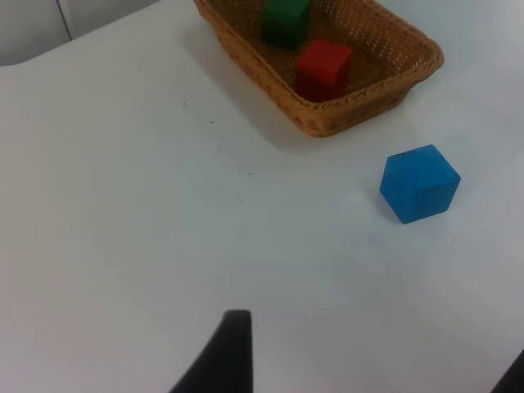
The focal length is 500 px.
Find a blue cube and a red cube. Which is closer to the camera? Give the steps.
Blue cube: at (419, 183), depth ≈ 46.3 cm
Red cube: at (323, 69), depth ≈ 55.6 cm
Compare the depths: 46.3 < 55.6
Closer: blue cube
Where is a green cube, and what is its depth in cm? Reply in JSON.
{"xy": [285, 20], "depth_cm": 63.2}
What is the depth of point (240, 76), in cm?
65.1
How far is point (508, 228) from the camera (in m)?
0.491
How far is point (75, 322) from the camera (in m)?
0.432
